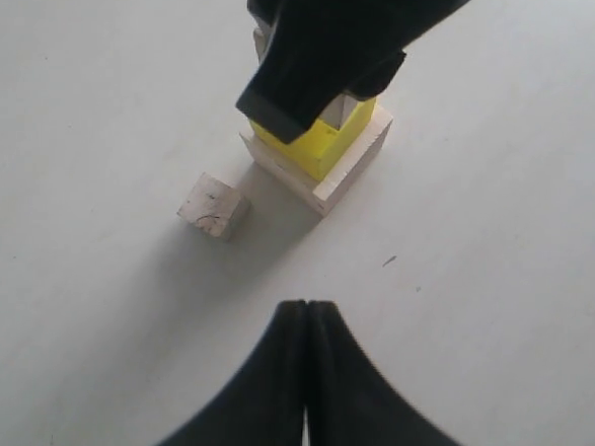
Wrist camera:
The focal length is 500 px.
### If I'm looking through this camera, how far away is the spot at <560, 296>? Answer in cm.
40 cm

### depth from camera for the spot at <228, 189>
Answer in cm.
39 cm

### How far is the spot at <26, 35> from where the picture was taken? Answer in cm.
46 cm

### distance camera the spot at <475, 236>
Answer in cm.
41 cm

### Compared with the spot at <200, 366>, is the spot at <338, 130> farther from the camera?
no

